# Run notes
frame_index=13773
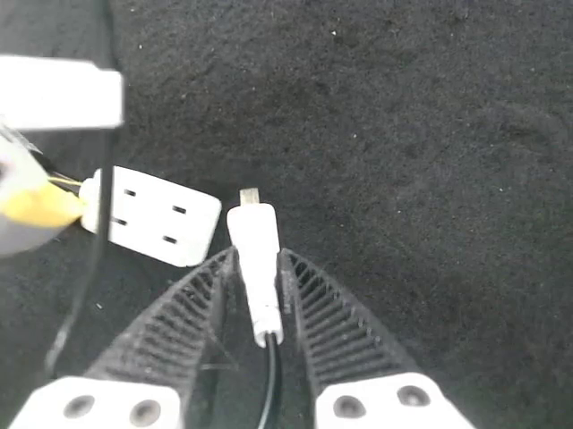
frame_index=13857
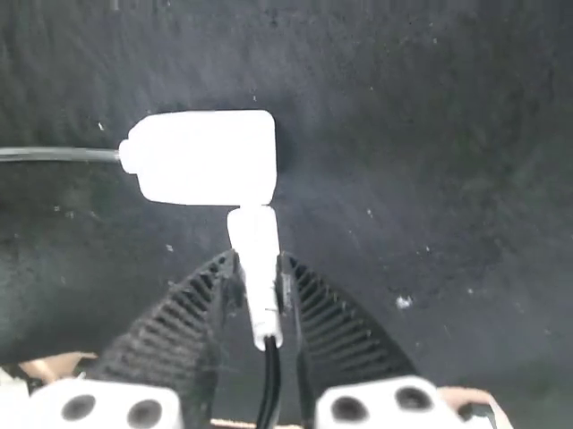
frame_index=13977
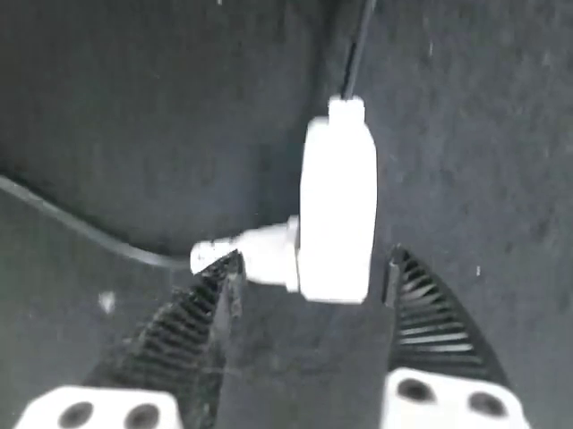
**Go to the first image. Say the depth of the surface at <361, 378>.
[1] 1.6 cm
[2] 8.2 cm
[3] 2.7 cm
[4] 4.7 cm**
[2] 8.2 cm

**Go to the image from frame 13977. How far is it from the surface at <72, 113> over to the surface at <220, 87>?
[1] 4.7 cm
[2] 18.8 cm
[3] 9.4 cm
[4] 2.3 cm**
[1] 4.7 cm

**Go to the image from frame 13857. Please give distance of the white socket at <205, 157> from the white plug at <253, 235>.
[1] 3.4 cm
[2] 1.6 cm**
[1] 3.4 cm

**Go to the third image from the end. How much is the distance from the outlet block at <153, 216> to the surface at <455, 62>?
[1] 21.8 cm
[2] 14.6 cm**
[2] 14.6 cm

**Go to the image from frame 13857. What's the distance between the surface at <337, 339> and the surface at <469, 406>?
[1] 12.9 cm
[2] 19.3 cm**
[2] 19.3 cm

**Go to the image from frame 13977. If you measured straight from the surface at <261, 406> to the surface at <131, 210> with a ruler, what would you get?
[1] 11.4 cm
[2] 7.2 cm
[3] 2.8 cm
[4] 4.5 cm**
[1] 11.4 cm

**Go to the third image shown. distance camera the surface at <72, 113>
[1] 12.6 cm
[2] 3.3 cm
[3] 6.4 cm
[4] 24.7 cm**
[1] 12.6 cm

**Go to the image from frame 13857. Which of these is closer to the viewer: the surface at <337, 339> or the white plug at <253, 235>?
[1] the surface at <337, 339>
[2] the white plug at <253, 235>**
[1] the surface at <337, 339>

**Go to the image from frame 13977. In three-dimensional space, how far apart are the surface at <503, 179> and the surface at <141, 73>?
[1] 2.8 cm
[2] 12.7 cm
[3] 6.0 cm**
[2] 12.7 cm

